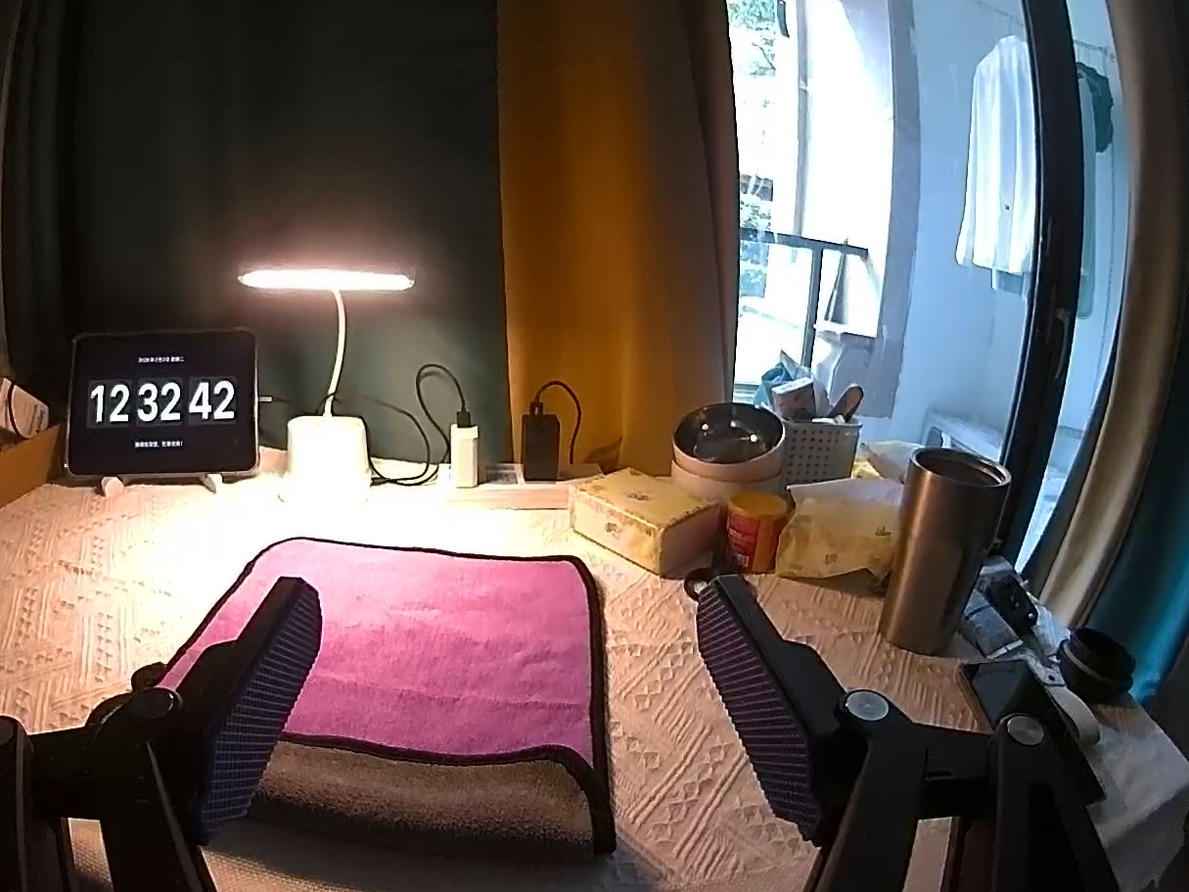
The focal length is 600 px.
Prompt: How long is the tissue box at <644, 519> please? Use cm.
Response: 14.8 centimetres

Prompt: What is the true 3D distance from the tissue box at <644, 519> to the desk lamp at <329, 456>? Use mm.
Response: 354 millimetres

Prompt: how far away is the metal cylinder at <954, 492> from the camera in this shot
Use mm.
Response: 342 millimetres

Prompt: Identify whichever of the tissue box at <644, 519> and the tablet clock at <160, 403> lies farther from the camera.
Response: the tablet clock

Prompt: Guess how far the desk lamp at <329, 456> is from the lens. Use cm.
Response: 66.0 centimetres

